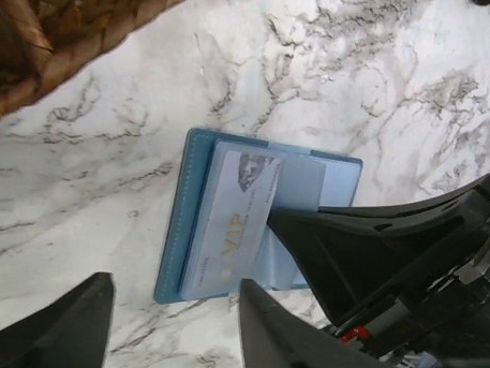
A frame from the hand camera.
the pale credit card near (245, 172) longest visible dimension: 9.5 cm.
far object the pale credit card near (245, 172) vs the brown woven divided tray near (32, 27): The pale credit card.
